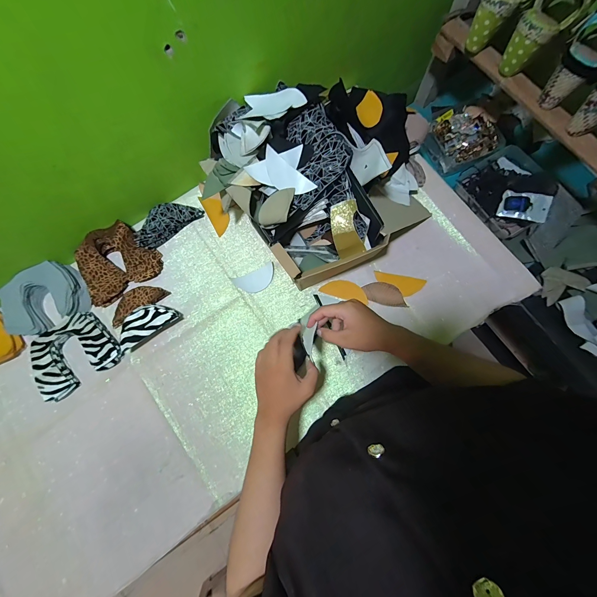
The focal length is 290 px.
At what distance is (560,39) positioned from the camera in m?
0.487

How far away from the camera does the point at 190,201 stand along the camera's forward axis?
2.106ft

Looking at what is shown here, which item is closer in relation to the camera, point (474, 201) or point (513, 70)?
point (513, 70)

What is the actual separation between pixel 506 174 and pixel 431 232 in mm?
323

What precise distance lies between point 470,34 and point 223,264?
0.658m

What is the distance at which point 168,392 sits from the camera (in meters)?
0.571

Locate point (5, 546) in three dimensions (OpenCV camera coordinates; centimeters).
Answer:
(-52.7, 44.6, 51.3)

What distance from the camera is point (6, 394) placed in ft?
1.937

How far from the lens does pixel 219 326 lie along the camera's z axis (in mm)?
596

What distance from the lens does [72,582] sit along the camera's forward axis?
19.66 inches

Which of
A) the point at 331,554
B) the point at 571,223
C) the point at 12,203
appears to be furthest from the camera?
the point at 571,223

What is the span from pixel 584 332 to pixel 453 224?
1.294 feet

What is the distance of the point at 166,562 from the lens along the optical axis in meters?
1.092

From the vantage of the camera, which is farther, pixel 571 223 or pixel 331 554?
pixel 571 223

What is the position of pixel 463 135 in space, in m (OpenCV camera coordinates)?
(0.425, -0.419, 0.735)

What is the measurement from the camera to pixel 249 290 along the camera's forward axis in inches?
23.91

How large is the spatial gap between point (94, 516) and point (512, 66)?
1.130m

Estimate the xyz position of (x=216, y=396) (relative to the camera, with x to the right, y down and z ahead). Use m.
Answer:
(-0.161, 0.194, 0.565)

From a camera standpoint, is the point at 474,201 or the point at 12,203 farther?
the point at 474,201

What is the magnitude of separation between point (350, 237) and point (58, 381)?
0.624m

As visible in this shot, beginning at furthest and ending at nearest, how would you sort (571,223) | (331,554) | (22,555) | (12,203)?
(571,223) > (22,555) > (12,203) > (331,554)

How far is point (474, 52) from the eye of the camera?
1.838 ft

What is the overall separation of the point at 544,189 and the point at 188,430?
96.5 centimetres
